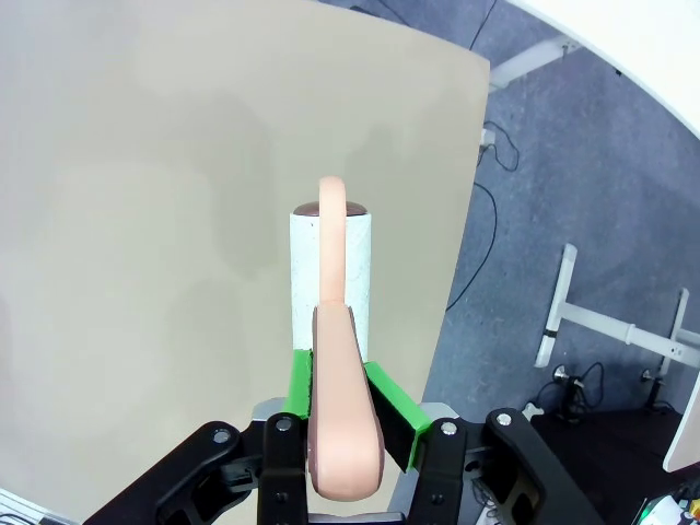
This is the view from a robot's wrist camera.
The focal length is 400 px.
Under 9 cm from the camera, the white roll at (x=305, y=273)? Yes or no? no
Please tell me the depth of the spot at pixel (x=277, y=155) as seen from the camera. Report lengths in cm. Depth: 32.3 cm.
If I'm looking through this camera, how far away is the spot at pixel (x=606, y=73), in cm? Estimated at 146.5 cm.
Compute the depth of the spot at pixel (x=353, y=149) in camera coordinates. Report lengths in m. 0.334 m from the camera.
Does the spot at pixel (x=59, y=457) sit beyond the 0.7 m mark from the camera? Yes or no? no
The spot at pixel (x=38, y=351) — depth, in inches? The depth is 11.9 in.
